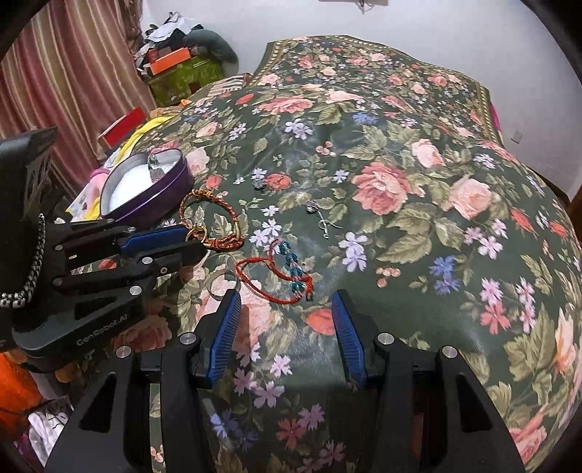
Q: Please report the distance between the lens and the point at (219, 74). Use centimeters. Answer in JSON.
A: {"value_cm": 136.0}
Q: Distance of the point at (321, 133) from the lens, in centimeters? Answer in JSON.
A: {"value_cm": 19.8}
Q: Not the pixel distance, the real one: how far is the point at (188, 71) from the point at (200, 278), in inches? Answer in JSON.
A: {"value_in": 64.8}
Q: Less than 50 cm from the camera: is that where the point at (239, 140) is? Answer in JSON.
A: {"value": true}
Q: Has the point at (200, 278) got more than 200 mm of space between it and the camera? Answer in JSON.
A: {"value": false}
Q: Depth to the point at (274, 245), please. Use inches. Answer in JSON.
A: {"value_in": 6.1}
